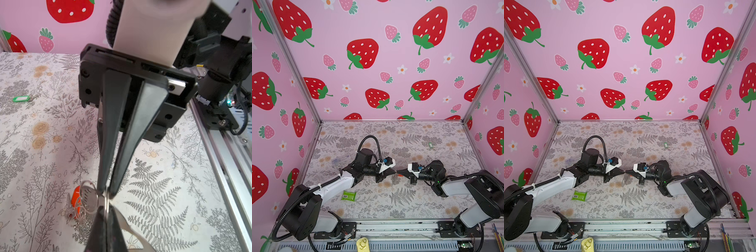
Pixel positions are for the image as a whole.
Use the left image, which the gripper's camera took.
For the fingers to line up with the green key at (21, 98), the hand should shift 23.8 cm left.
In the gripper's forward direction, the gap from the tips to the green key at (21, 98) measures 34.1 cm.
